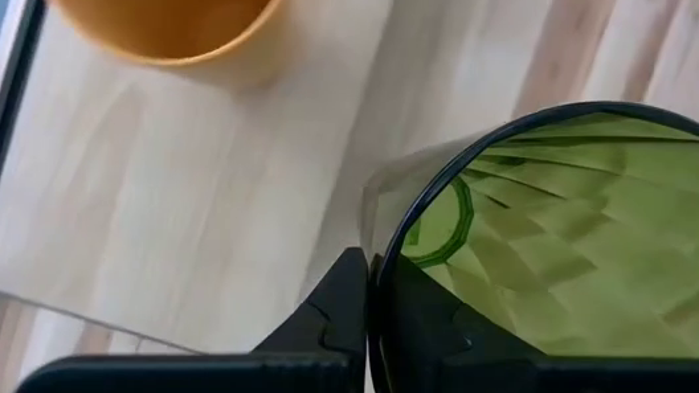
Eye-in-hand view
### Please tell me the depth of the point at 350,168 as seen from the camera. Give it in m. Return JSON.
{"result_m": 0.265}

### How far does the camera sit from the point at 238,103? Give it in m. Return JSON.
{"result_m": 0.259}

### So how far away from us is the point at 245,307 in this picture? Give it in m. Return JSON.
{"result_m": 0.267}

### camera to the point at 314,176 distance pls
Give it in m. Return JSON.
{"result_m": 0.264}

### camera to the point at 313,57 distance pls
Give it in m. Return JSON.
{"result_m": 0.260}

### How far back from the lens is the point at 41,180? Give it in m. Return JSON.
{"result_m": 0.258}

